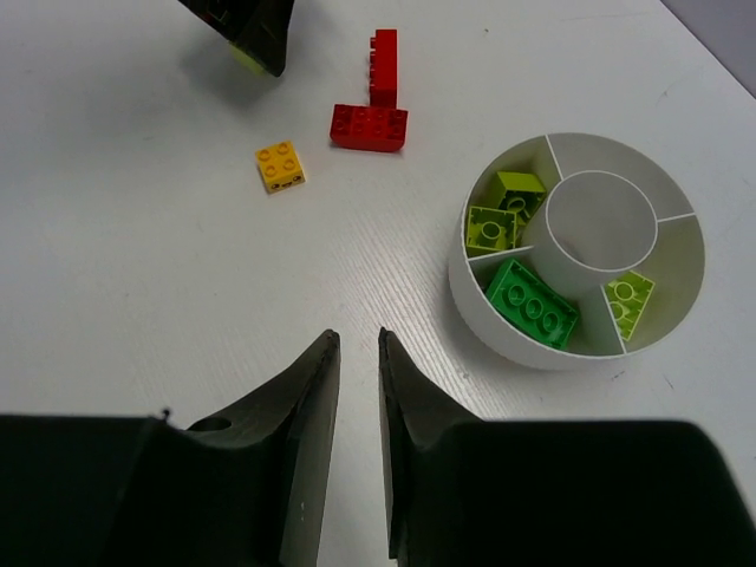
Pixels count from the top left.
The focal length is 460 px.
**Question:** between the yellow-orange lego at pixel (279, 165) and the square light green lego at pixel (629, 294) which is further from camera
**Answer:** The yellow-orange lego

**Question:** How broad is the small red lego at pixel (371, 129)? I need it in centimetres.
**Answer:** 3.6 centimetres

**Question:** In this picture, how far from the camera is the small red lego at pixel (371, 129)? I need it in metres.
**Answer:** 0.388 metres

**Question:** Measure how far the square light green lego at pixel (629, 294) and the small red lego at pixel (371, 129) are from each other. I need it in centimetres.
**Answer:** 23.7 centimetres

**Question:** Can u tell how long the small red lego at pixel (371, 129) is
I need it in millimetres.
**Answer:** 62 millimetres

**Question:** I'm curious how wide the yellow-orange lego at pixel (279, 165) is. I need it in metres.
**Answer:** 0.032 metres

